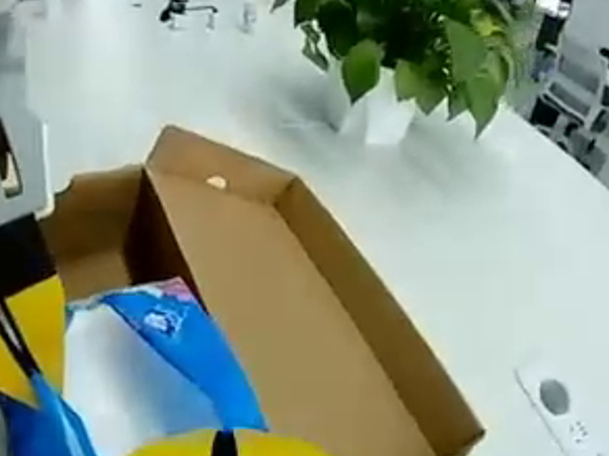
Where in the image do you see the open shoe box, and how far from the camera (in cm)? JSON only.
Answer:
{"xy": [245, 294], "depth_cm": 28.4}

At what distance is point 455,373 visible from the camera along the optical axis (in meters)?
0.356

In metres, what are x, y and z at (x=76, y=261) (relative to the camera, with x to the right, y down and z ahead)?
(-0.202, 0.030, 0.353)

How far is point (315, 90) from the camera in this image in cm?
77.4

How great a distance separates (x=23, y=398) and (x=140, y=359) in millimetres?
50

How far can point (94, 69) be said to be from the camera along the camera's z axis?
704mm

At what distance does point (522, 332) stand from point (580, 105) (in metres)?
2.875

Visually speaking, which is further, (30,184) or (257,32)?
(257,32)

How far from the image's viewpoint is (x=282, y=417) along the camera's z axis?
0.211 m

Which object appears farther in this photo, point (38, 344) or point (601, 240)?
point (601, 240)

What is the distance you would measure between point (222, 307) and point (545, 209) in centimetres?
57.8

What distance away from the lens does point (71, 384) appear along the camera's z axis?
0.145m

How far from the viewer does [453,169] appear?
644mm

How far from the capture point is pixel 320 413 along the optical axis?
23.5 centimetres

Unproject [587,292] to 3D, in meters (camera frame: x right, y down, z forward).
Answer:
(0.377, 0.080, 0.488)

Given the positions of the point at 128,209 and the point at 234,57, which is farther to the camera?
the point at 234,57

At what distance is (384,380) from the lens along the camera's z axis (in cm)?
31.8

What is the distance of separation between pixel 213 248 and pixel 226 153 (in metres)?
0.111
